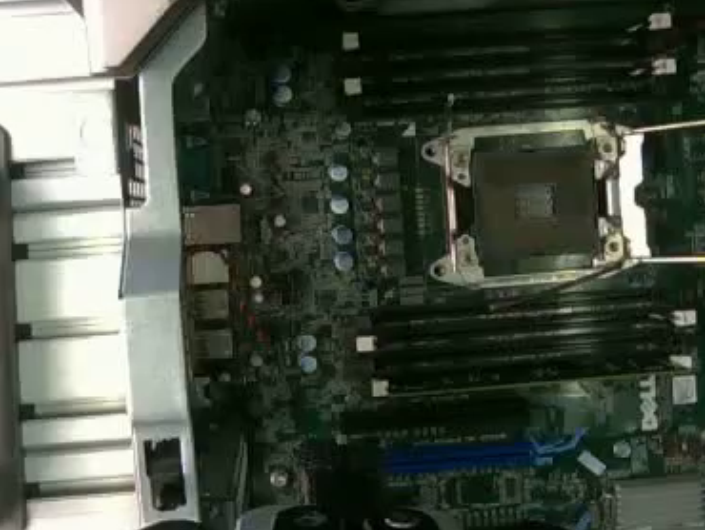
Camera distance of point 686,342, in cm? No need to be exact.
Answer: About 37 centimeters
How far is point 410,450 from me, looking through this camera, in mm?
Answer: About 360 millimeters
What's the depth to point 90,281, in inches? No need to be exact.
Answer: About 14 inches
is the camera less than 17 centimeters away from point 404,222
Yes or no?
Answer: No
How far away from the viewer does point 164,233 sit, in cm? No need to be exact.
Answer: About 21 centimeters
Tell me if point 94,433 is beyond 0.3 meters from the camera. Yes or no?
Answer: Yes
